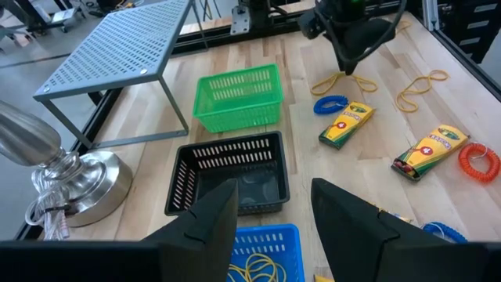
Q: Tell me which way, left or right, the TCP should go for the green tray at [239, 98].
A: left
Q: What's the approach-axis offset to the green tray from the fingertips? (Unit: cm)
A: 41.1 cm
